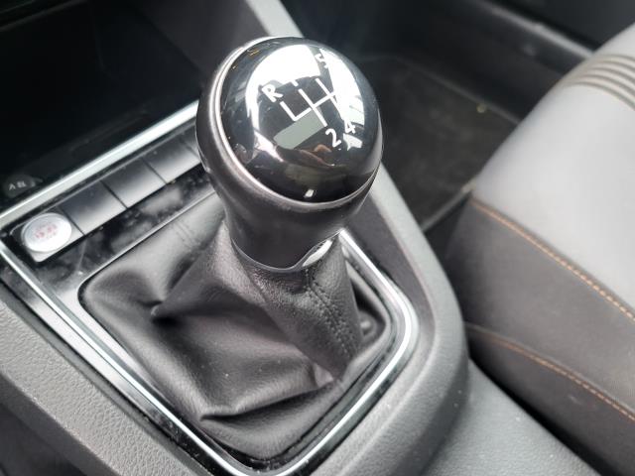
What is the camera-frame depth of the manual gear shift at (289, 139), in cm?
14.9
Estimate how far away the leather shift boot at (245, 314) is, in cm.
21.8
